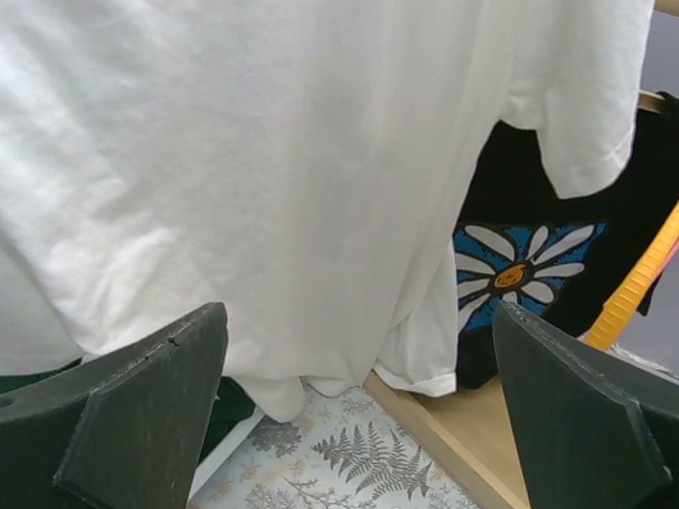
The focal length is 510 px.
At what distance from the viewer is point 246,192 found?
1.171 feet

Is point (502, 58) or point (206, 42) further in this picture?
point (502, 58)

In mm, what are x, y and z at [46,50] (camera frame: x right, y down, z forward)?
(-155, -108, 271)

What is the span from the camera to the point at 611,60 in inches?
12.11

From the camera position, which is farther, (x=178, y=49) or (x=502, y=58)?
(x=502, y=58)

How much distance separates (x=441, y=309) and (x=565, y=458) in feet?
1.417

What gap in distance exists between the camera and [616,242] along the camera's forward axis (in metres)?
0.611

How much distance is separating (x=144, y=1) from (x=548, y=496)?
0.942 ft

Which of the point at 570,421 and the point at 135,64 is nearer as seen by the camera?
the point at 570,421

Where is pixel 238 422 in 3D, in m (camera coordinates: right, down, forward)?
(-0.112, 0.187, 0.569)

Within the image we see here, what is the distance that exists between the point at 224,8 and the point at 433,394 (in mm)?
470

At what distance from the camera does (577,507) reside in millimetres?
89

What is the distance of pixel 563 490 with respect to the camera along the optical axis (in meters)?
0.095

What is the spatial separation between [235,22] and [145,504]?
0.859 feet

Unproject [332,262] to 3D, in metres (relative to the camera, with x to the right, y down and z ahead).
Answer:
(-0.006, 0.007, 0.435)

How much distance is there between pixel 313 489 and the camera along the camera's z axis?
62.4 centimetres

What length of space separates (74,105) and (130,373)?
0.249m

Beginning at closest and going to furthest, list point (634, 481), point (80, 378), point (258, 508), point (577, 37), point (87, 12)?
point (634, 481)
point (80, 378)
point (87, 12)
point (577, 37)
point (258, 508)

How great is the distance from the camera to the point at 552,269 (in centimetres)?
61.3

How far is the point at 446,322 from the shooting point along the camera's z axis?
531 mm

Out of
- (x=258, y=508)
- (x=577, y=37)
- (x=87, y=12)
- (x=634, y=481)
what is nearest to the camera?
(x=634, y=481)

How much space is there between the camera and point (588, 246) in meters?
0.615

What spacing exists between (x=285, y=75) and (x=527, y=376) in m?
0.255
